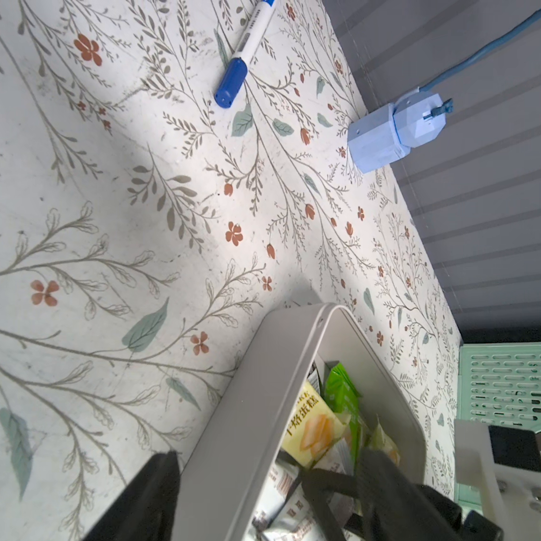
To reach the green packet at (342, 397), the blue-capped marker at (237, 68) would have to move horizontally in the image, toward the right.
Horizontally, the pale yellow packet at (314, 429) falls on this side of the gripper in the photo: right
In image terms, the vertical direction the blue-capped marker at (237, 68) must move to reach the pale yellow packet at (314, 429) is down.
